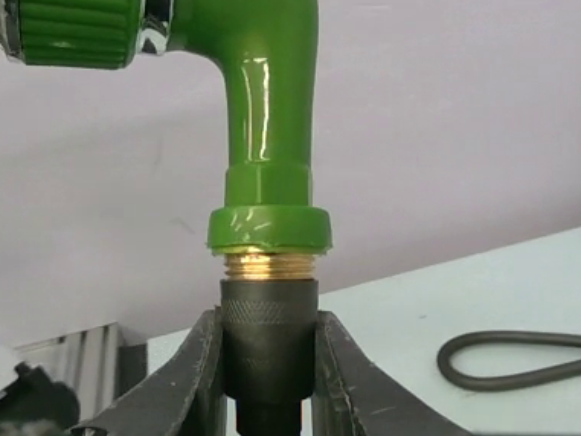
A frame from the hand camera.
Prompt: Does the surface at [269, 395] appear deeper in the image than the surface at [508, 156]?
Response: No.

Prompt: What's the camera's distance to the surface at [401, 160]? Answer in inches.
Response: 31.2 in.

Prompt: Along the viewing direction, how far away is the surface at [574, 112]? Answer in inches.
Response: 32.3 in.

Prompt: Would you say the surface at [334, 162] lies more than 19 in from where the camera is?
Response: Yes.

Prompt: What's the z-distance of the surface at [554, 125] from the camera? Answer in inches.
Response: 32.4 in.

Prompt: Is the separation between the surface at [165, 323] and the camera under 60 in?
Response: Yes.

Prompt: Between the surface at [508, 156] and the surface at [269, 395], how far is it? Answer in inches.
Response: 30.3 in.

